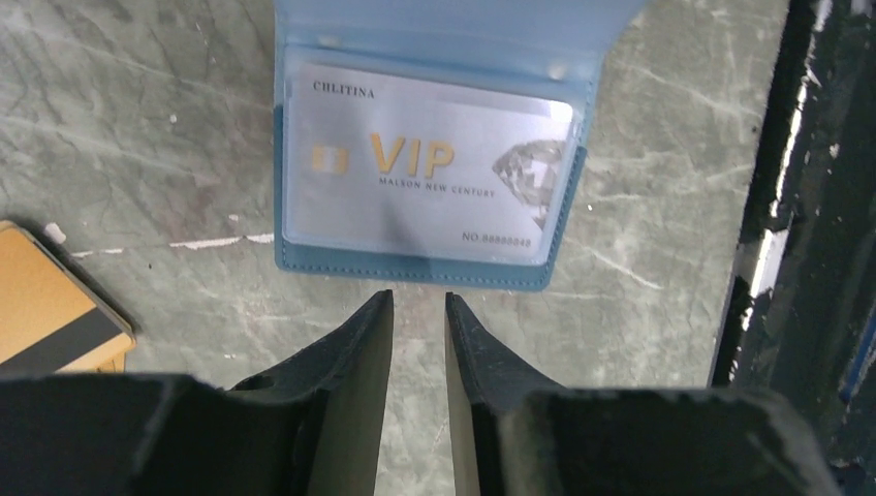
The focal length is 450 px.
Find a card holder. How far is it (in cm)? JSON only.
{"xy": [430, 131], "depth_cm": 14.0}
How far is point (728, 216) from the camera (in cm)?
17.6
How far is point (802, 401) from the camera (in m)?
0.217
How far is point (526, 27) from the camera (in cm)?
13.4
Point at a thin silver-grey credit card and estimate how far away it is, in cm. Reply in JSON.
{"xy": [427, 164], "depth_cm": 14.4}
